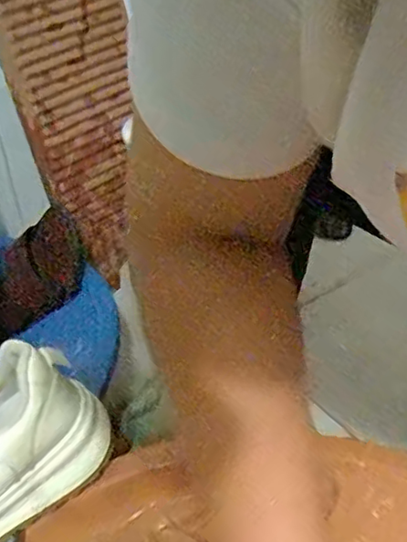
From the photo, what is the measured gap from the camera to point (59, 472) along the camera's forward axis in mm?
423

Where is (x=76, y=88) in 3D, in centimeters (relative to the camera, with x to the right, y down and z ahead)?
(-17.4, -24.9, 81.6)

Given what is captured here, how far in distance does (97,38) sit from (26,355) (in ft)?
1.830

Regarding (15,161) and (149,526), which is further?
(15,161)

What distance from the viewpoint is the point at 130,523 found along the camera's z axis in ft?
1.561

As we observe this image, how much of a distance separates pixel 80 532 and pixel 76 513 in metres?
0.014

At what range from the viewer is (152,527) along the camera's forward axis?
1.562 feet

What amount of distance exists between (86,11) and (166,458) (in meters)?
0.593

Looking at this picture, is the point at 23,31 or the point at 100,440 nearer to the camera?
the point at 100,440

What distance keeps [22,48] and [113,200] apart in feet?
0.810

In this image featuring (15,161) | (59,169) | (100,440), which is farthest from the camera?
(15,161)

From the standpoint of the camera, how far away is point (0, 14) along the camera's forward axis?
0.711m

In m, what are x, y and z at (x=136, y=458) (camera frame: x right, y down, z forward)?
(-0.054, 0.149, 0.491)

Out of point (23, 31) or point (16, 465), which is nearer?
point (16, 465)

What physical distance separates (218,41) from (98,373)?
0.540m

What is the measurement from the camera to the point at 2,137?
2.970ft

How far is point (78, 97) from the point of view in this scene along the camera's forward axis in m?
0.820

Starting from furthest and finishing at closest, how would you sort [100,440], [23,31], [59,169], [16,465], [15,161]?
[15,161] → [59,169] → [23,31] → [100,440] → [16,465]

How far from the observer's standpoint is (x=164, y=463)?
49.3cm

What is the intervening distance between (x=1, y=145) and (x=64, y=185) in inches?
5.89

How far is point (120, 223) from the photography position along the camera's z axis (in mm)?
911

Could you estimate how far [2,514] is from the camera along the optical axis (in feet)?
1.329

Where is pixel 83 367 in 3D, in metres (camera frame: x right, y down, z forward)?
(-0.146, 0.116, 0.737)
